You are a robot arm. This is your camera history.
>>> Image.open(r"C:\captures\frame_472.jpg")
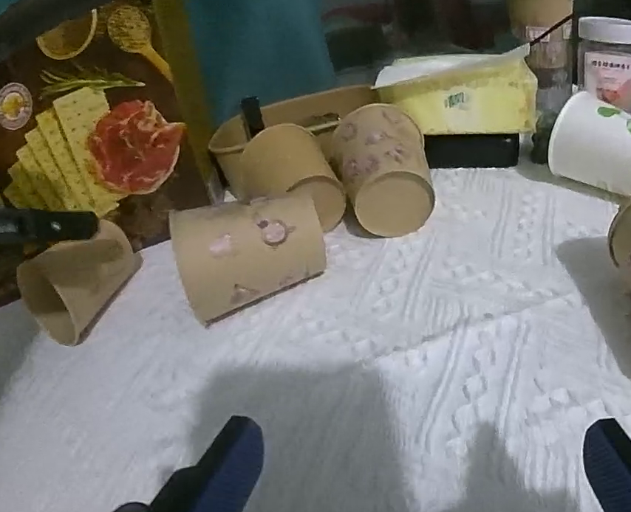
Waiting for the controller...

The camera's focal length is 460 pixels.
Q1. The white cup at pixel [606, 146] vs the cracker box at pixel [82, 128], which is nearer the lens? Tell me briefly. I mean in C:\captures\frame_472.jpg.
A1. the white cup

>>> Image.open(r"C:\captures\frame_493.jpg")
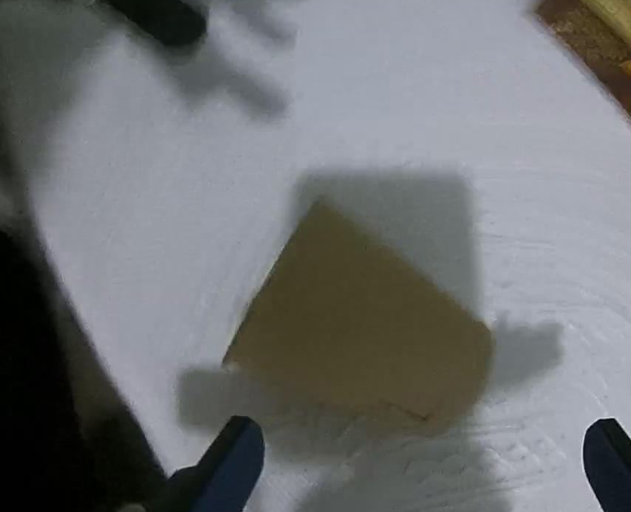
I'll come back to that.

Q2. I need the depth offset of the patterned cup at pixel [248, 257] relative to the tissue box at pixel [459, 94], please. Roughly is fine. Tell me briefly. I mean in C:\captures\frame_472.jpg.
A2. Just about -0.07 m.

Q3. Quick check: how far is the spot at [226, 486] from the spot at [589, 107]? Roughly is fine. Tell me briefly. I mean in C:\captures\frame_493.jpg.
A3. About 0.43 m.

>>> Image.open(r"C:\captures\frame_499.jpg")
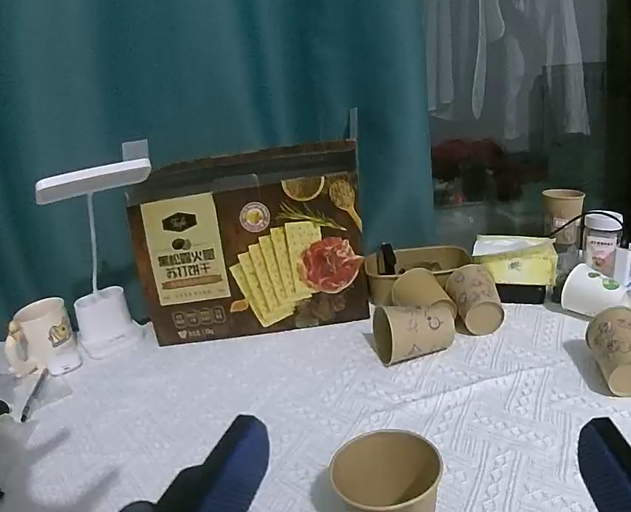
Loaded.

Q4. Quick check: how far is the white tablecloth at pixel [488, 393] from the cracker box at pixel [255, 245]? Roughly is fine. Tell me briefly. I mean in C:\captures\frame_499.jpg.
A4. That's roughly 0.37 m.

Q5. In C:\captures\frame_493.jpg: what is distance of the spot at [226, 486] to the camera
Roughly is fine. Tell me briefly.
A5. Its depth is about 0.09 m.

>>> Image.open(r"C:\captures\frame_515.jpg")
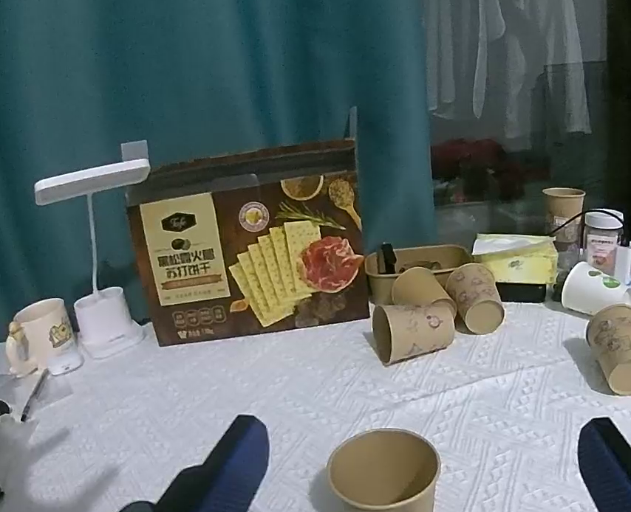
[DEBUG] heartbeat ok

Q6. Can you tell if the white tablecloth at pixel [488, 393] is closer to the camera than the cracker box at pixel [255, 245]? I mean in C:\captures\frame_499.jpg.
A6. Yes

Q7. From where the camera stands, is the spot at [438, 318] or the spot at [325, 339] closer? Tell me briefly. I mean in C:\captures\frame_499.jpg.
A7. The spot at [438, 318] is nearer the lens.

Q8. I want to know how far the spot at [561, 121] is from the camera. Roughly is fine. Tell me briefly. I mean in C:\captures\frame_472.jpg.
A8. Depth: 0.28 m.

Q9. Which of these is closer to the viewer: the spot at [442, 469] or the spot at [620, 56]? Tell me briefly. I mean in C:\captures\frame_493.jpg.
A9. the spot at [442, 469]

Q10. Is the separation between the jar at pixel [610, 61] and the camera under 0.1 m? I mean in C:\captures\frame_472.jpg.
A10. No

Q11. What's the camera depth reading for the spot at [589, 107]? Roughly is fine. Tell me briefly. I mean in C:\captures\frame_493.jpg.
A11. It's roughly 0.36 m from the lens.

